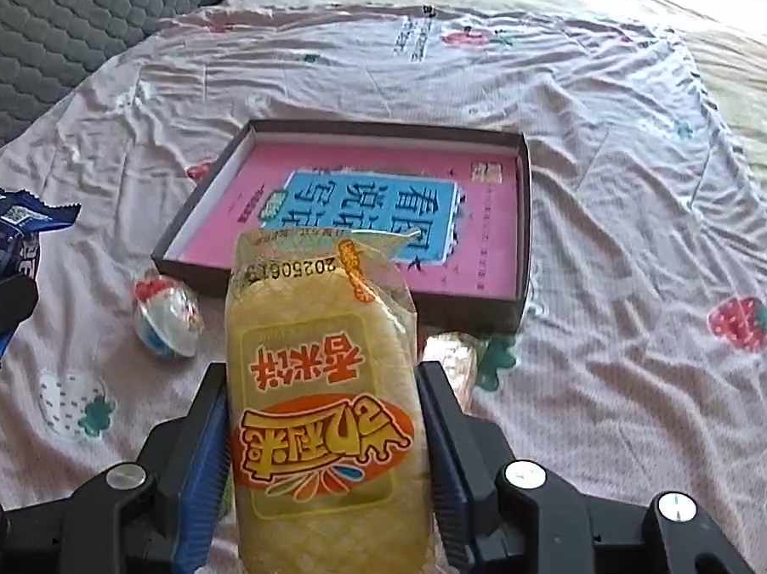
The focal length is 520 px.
Tell me how wide the round candy at pixel (167, 316) is. -> Just about 5.0 centimetres.
Please report the distance between the lens and the yellow rice-cracker packet at pixel (325, 413). -> 9.7 centimetres.
